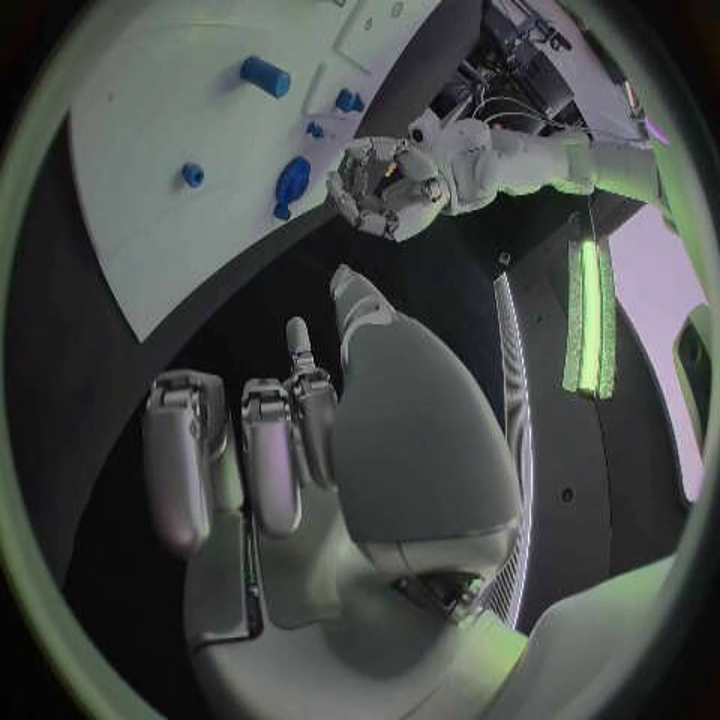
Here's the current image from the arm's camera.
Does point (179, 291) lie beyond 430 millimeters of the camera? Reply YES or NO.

NO

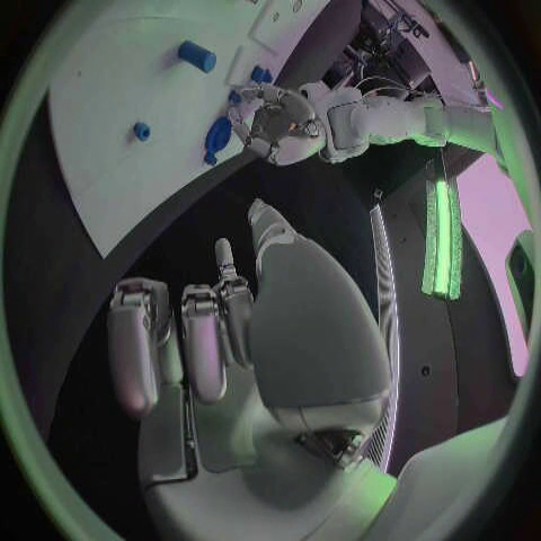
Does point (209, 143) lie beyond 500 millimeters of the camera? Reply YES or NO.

NO

